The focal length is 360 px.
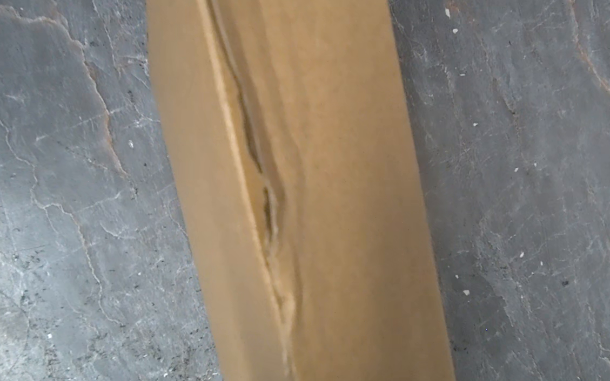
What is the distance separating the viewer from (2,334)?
0.207m

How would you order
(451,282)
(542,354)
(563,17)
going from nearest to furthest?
(451,282), (542,354), (563,17)

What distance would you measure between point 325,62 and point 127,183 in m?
0.181

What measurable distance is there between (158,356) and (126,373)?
0.058 ft

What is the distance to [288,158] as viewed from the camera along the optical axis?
7.6 cm

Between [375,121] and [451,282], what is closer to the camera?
[375,121]

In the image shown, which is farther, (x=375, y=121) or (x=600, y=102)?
(x=600, y=102)

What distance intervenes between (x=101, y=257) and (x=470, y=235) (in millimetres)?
260

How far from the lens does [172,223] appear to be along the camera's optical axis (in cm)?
23.2

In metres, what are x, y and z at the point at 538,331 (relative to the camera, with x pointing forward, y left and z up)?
(0.302, -0.218, -0.124)

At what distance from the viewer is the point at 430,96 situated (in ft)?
0.944

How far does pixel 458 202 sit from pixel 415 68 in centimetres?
10.6

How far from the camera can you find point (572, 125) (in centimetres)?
32.9

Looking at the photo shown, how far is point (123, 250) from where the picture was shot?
8.83 inches

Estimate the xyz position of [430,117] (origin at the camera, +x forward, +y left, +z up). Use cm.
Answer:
(28.6, -10.1, 5.4)

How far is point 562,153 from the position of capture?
1.062ft

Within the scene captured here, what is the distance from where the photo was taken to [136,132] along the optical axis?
9.13 inches

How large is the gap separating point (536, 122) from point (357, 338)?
1.070 ft

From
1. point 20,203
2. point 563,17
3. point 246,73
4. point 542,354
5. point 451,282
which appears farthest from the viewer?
point 563,17

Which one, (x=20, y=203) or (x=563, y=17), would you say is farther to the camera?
(x=563, y=17)

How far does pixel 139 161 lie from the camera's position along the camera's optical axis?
0.757ft

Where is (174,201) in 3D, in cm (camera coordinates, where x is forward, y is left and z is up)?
(23.4, 7.6, -0.7)

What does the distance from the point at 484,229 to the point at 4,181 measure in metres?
0.317
